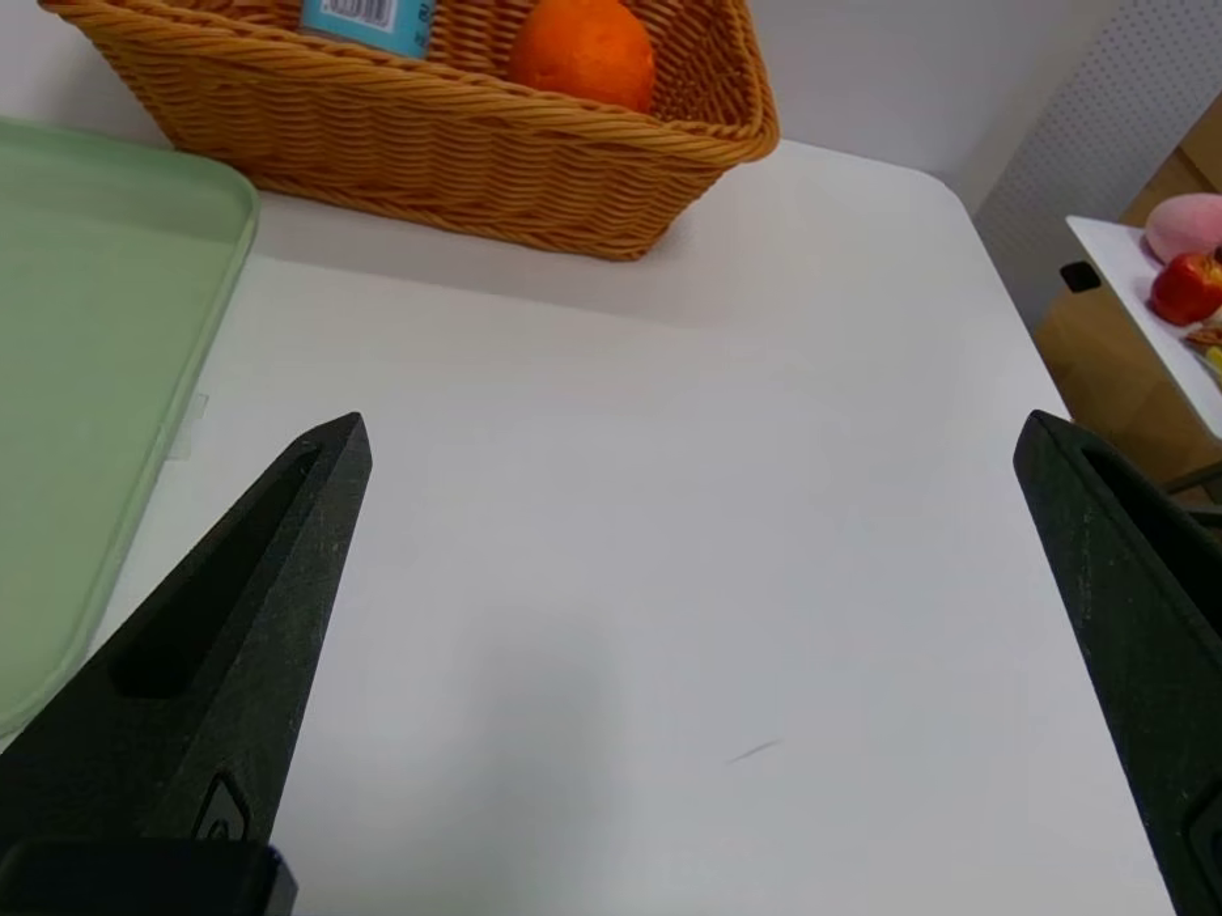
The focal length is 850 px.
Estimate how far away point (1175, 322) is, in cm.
103.3
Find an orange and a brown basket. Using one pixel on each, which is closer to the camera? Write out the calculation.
Orange: at (584, 56), depth ≈ 38.9 cm
Brown basket: at (363, 128), depth ≈ 35.1 cm
Depths: 35.1 < 38.9
Closer: brown basket
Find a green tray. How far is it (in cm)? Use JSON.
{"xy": [8, 257], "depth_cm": 32.5}
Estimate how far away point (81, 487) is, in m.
0.272
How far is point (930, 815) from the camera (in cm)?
27.4
